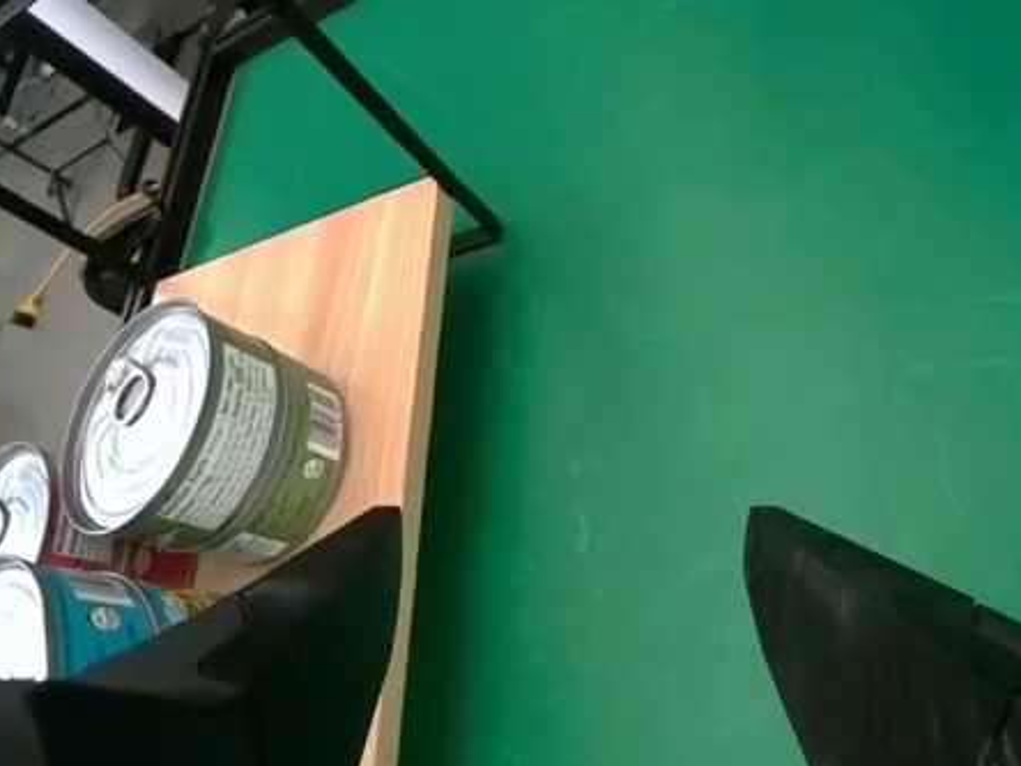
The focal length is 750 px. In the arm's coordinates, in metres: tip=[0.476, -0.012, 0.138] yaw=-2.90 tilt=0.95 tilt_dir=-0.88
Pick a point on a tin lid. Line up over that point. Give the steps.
Tin lid: at (141, 401)
Going straight down, the gripper lands at: (787, 672)
Offset right in the picture ≈ -0.176 m
Offset up in the picture ≈ 0.090 m
Picture right, in the arm's axes = (cos(yaw), sin(yaw)) = (cos(-2.90), sin(-2.90)) = (-0.971, -0.239)
Picture up, in the arm's axes = (-sin(yaw), cos(yaw)) = (0.239, -0.971)
Move = offset right * picture right + offset up * picture up = -0.176 * (-0.971, -0.239) + 0.090 * (0.239, -0.971) = (0.192, -0.045) m
New position = tip + move = (0.476, -0.012) + (0.192, -0.045) = (0.668, -0.057) m
Length of the move = sqrt(0.192^2 + (-0.045)^2) = 0.197 m
Already lined up (within 0.02 m)? 0.197 >= 0.02, so no
